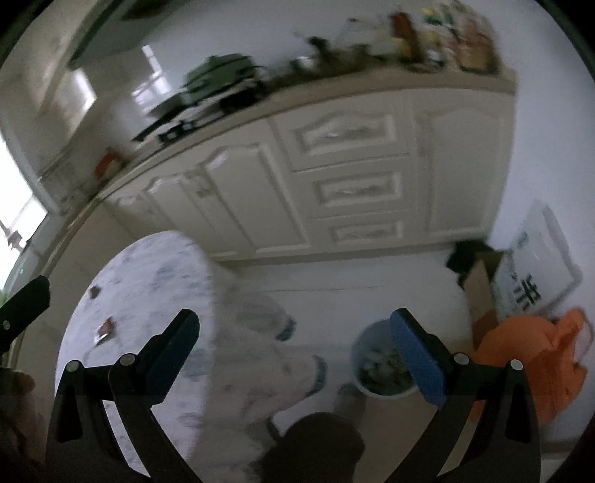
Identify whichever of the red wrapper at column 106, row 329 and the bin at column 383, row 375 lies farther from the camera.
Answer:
the bin
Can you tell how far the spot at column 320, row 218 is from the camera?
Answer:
907 mm
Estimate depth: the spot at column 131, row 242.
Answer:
1266 mm
